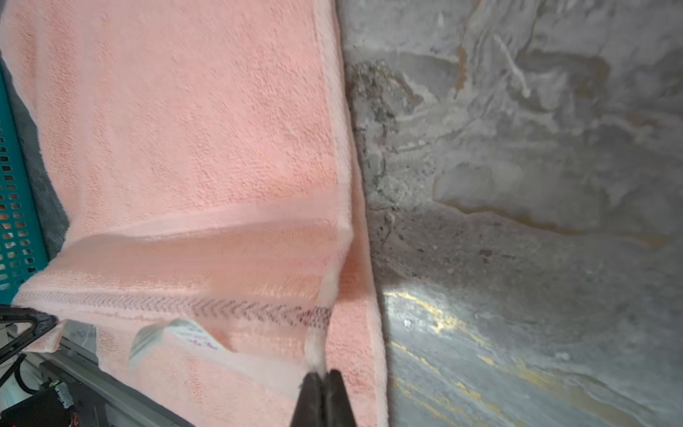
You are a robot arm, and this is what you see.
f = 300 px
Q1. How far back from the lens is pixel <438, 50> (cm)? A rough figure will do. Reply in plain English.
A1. The range from the camera to pixel <438, 50> is 12cm.

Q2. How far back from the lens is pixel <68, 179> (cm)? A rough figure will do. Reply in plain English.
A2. The range from the camera to pixel <68, 179> is 25cm.

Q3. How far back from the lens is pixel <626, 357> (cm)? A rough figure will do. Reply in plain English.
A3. The range from the camera to pixel <626, 357> is 10cm.

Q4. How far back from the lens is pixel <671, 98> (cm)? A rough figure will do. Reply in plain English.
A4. The range from the camera to pixel <671, 98> is 9cm.

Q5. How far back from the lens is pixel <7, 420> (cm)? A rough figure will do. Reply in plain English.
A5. The range from the camera to pixel <7, 420> is 32cm.

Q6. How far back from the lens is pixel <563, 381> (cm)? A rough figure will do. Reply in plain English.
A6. The range from the camera to pixel <563, 381> is 11cm.

